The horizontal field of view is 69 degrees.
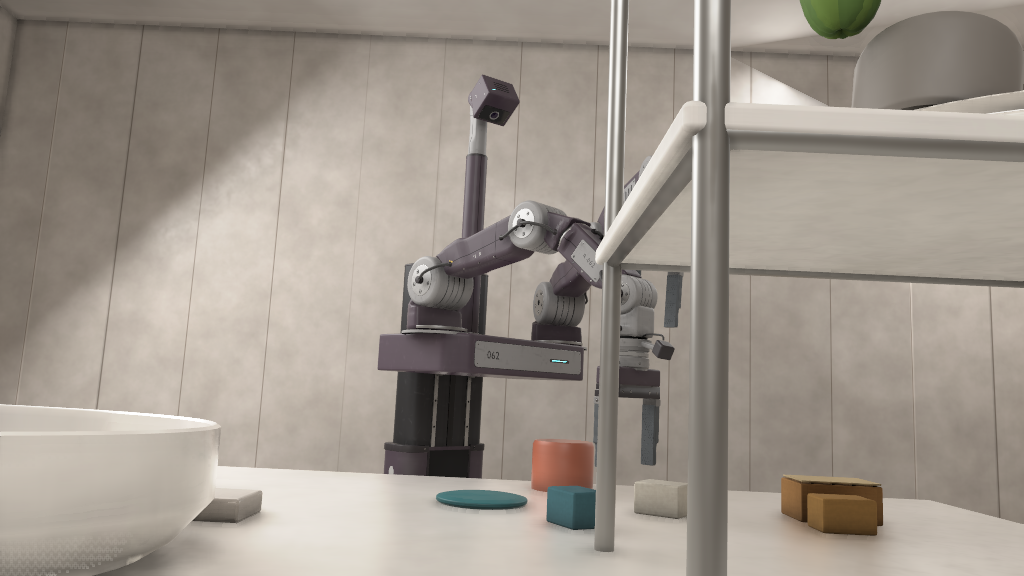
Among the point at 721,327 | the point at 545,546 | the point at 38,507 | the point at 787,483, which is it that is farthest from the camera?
the point at 787,483

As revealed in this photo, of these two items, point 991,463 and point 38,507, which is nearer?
point 38,507

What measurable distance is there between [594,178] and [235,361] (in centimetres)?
151.3

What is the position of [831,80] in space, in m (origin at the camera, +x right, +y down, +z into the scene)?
(1.250, -0.812, 2.918)

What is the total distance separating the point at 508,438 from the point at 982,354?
70.36 inches

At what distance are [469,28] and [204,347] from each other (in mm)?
1562

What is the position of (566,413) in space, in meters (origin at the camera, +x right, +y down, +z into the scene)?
(0.200, 0.461, 2.740)

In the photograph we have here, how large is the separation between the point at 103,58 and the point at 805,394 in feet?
9.800

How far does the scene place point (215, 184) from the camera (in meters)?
2.859

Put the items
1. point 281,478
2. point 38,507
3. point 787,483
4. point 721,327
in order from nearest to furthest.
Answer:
point 721,327 < point 38,507 < point 787,483 < point 281,478

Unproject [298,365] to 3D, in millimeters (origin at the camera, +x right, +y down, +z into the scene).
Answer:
(-791, 287, 2763)

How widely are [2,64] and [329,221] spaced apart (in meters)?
1.410

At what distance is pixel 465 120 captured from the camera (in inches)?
113.96

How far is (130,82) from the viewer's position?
9.564 feet

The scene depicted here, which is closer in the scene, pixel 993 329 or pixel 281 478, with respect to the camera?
pixel 281 478

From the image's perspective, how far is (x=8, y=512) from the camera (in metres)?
0.576

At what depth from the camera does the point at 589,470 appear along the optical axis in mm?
1414

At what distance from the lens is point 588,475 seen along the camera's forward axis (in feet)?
4.627

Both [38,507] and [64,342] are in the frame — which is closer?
[38,507]

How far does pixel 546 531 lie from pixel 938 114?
717 mm

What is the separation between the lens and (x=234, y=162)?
2.871 metres

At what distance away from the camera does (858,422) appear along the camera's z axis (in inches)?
107.71

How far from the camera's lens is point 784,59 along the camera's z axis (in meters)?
2.930
